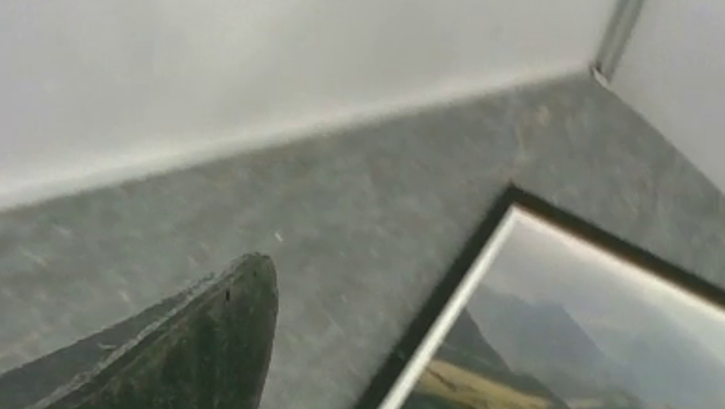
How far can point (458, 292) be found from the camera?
807mm

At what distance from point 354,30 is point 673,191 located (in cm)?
43.8

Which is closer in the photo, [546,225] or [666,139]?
[546,225]

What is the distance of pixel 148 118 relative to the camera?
33.63 inches

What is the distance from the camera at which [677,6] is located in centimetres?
101.4

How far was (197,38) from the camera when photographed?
2.675ft

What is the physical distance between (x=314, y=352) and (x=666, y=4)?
668 millimetres

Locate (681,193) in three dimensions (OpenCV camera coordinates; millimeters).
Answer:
(398, -13, 963)

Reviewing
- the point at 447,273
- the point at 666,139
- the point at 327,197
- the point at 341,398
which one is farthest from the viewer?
the point at 666,139

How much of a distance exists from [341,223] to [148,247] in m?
0.18

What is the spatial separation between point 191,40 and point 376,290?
300mm

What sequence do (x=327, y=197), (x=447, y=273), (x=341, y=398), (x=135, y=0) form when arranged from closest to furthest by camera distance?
(x=341, y=398) < (x=135, y=0) < (x=447, y=273) < (x=327, y=197)

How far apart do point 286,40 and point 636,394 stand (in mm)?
503

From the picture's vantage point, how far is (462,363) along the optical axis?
2.453 feet

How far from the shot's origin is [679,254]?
0.89 meters

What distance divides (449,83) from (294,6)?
0.857 feet

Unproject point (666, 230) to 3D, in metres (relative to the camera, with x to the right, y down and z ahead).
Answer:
(0.357, 0.032, 0.911)

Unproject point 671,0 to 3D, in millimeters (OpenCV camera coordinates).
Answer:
(413, -274, 1021)

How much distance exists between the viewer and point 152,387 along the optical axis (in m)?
0.10

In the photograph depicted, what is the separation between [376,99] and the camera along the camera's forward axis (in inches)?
38.75

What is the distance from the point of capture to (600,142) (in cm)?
100.8

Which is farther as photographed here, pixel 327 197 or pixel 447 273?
pixel 327 197

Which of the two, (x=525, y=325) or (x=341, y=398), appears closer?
(x=341, y=398)
